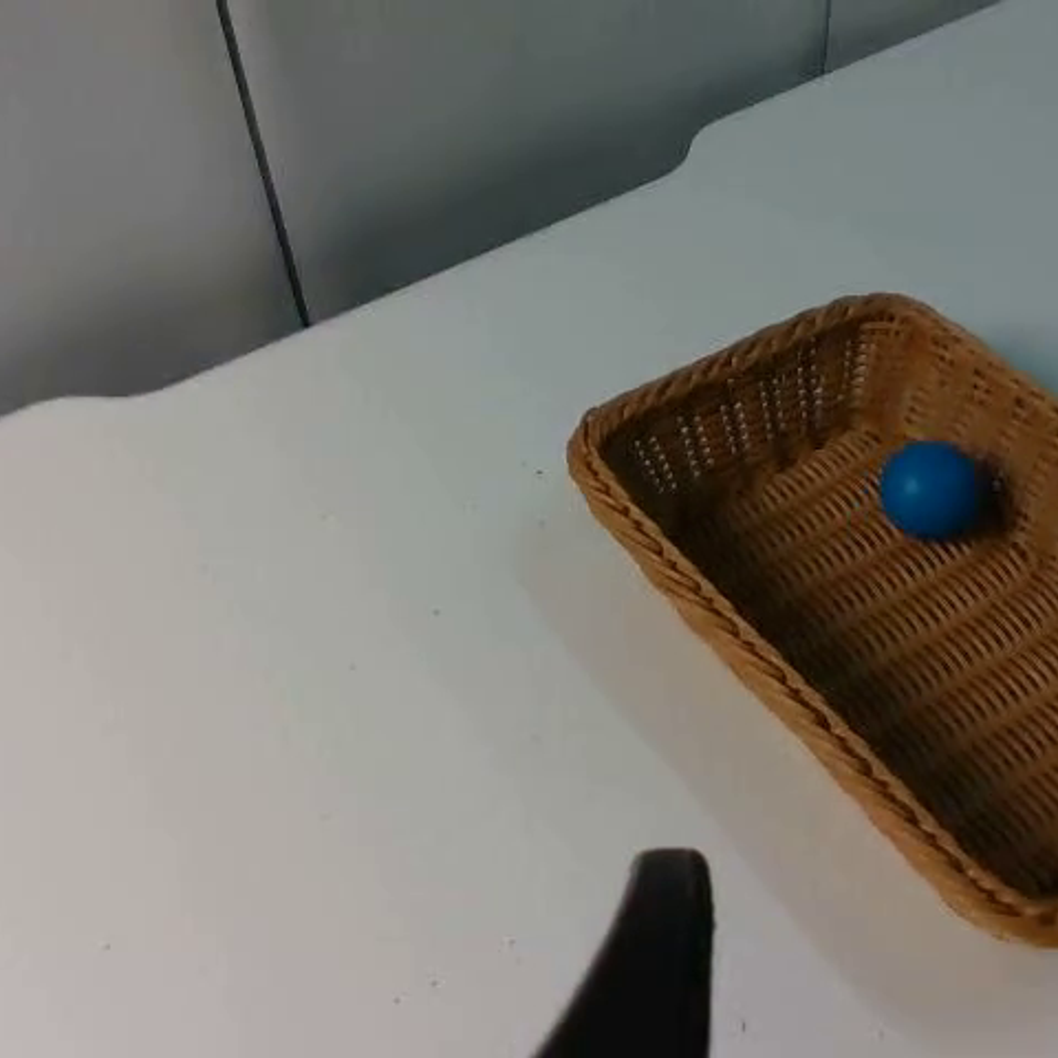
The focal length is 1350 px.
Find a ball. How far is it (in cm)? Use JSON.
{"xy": [933, 488], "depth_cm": 59.5}
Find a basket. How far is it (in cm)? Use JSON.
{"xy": [728, 624], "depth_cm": 52.4}
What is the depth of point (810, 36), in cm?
91.1
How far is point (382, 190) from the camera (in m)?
0.776
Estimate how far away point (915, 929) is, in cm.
49.3
